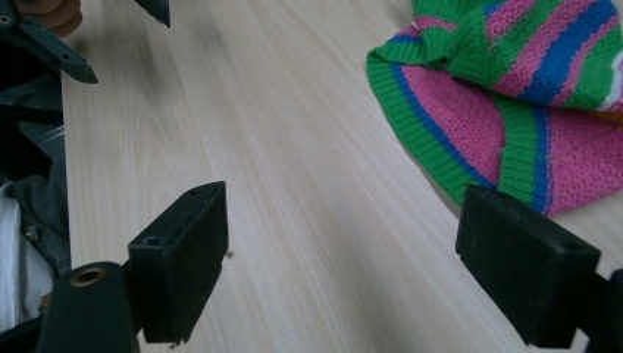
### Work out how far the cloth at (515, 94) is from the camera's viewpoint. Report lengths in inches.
about 6.8 in

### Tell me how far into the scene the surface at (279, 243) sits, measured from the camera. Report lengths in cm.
about 18.4 cm

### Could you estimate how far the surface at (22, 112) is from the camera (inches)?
about 46.4 in

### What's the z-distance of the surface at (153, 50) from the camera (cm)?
about 29.3 cm

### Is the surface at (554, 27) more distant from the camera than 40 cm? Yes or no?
no

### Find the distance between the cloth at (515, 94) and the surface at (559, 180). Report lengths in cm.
about 5.0 cm

